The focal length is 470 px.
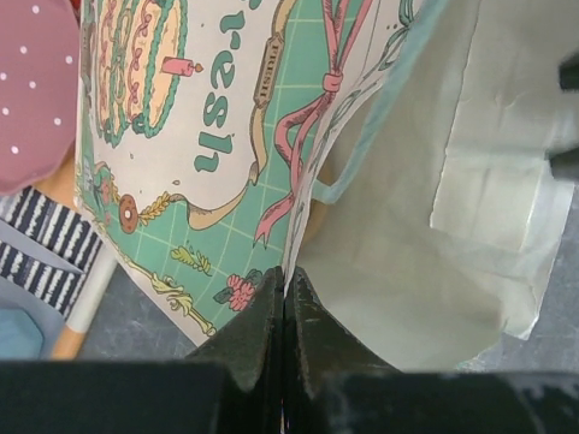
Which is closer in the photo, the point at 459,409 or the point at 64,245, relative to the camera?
the point at 459,409

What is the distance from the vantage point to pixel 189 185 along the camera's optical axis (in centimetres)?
20.6

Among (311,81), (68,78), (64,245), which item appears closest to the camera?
(311,81)

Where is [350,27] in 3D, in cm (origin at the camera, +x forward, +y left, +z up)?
(15.9, -2.1, 6.5)

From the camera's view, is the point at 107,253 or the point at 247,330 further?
the point at 107,253

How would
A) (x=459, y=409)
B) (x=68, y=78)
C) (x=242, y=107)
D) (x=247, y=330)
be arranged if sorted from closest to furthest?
1. (x=459, y=409)
2. (x=247, y=330)
3. (x=242, y=107)
4. (x=68, y=78)

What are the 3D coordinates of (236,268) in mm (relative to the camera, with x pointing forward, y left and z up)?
(190, 21, -21)

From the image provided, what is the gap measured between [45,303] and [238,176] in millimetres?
330

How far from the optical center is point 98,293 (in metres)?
0.41

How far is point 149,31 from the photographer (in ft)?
0.71

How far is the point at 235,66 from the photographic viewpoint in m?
0.19

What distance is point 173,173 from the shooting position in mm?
211

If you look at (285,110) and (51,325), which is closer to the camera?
(285,110)

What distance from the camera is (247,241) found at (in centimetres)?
18.6

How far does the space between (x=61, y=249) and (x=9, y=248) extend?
2.19 inches

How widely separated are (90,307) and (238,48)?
1.023ft

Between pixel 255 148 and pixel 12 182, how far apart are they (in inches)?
12.59

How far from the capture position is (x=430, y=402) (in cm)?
3.2

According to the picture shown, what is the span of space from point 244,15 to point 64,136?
27.4cm

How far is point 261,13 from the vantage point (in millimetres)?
177

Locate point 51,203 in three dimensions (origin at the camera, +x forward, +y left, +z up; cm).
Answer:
(41.5, 21.1, 1.2)

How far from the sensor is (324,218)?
1.002 feet
